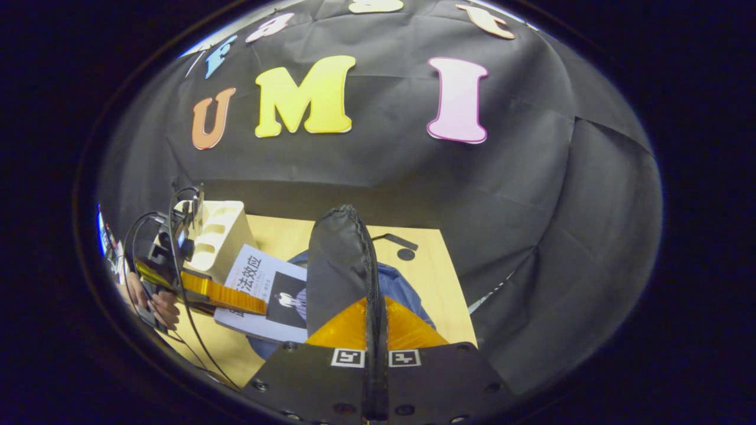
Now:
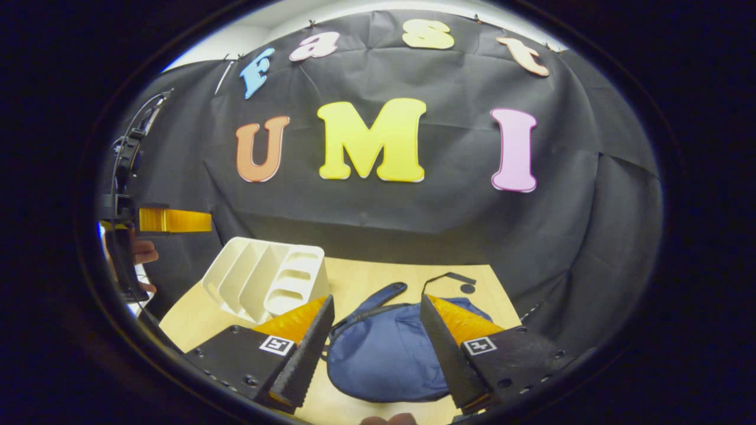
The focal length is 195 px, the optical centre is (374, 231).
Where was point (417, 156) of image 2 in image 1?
[343, 107]
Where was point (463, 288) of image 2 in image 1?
[400, 253]
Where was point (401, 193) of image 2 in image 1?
[330, 145]
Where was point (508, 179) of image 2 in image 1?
[448, 127]
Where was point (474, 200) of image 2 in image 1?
[408, 150]
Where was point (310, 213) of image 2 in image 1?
[250, 174]
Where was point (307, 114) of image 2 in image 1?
[249, 83]
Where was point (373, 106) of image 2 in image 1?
[304, 67]
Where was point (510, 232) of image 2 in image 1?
[456, 190]
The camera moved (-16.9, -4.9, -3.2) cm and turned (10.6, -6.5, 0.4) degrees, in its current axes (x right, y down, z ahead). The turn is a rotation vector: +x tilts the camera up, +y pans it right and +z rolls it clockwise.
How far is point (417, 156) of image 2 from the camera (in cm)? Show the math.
Same point in image 1: (343, 107)
Lens distortion: too large to triangulate
Estimated depth ≈ 55.9 cm
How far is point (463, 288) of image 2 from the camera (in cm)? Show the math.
Same point in image 1: (400, 253)
Lens distortion: too large to triangulate
Estimated depth ≈ 60.4 cm
